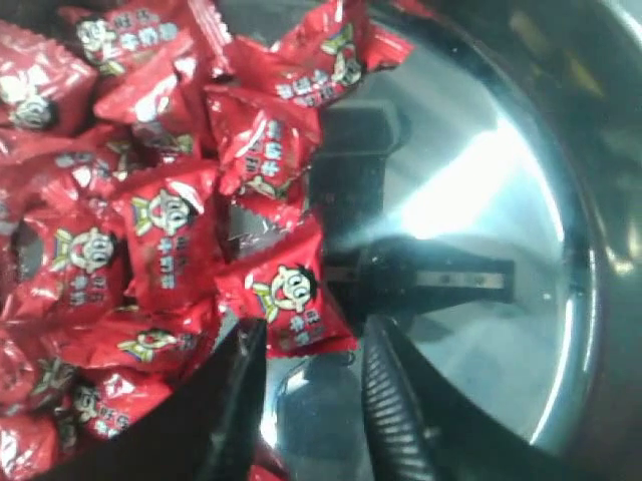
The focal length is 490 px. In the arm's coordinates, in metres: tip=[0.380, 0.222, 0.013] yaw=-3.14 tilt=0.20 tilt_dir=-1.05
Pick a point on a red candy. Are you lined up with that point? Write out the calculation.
Red candy: pixel (45, 82)
Where the gripper would land: (320, 336)
Offset right in the picture ≈ -0.063 m
Offset up in the picture ≈ 0.062 m
Picture right, in the arm's axes = (cos(yaw), sin(yaw)) = (cos(-3.14), sin(-3.14)) = (-1.000, -0.002)
Picture up, in the arm's axes = (-sin(yaw), cos(yaw)) = (0.002, -1.000)
Move = offset right × picture right + offset up × picture up = -0.063 × (-1.000, -0.002) + 0.062 × (0.002, -1.000) = (0.063, -0.062) m
Goal = tip + move = (0.380, 0.222) + (0.063, -0.062) = (0.443, 0.160) m
Distance to move = √(0.063² + (-0.062)²) = 0.088 m
Lined up (within 0.02 m)? 0.088 ≥ 0.02, so no
